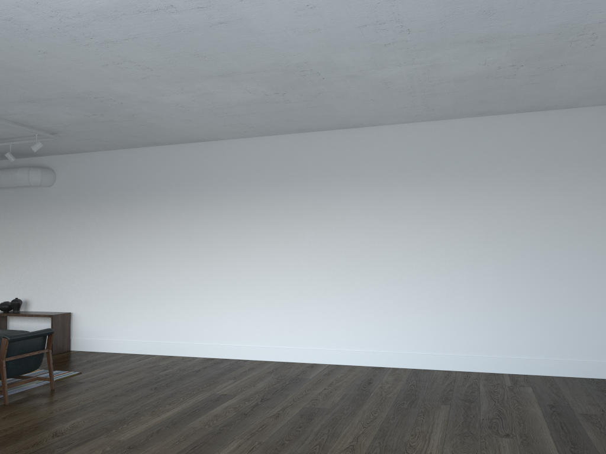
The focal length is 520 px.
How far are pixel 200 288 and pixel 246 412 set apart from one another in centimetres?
312

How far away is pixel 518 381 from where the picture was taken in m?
6.04

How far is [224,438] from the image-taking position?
4285mm

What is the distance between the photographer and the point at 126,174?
8344 mm

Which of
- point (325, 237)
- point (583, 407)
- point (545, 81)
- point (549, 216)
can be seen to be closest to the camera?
point (583, 407)

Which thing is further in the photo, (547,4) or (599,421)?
(599,421)

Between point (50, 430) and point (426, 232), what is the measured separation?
475cm

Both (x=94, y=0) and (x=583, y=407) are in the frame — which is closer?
(x=94, y=0)

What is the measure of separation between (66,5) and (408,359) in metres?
5.46

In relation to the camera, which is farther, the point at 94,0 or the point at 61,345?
the point at 61,345

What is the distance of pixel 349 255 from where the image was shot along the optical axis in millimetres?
7141

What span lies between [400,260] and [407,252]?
144mm

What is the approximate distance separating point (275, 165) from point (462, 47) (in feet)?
11.9

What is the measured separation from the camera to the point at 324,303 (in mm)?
7223

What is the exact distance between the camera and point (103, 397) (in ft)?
18.4

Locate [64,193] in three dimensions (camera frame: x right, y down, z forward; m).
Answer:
(-3.95, -0.56, 8.71)

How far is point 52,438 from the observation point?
4.33 metres

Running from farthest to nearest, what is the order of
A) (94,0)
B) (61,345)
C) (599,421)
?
(61,345) → (599,421) → (94,0)

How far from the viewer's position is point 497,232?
6.56 m

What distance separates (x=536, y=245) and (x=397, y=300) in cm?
183

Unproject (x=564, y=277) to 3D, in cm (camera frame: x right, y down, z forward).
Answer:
(314, 61, 630)

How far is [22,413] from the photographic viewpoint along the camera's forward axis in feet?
16.6

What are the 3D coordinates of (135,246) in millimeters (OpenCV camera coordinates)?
(-2619, 311, 8220)
